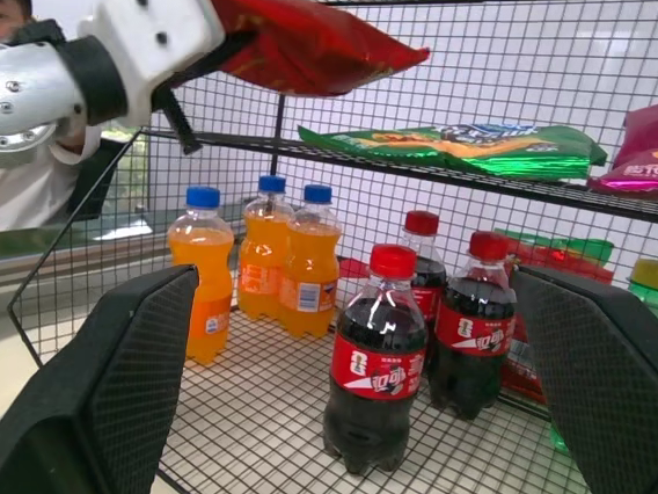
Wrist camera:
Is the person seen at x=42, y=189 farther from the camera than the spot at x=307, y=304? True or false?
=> True.
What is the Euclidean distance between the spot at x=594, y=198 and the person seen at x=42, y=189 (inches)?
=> My estimate is 38.6 in.
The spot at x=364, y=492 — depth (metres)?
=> That's 0.312 m.
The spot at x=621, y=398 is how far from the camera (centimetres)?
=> Approximately 6.8 cm.
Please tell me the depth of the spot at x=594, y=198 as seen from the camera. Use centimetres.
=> Its depth is about 24.5 cm.
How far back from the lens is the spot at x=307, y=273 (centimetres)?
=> Depth: 47.8 cm.
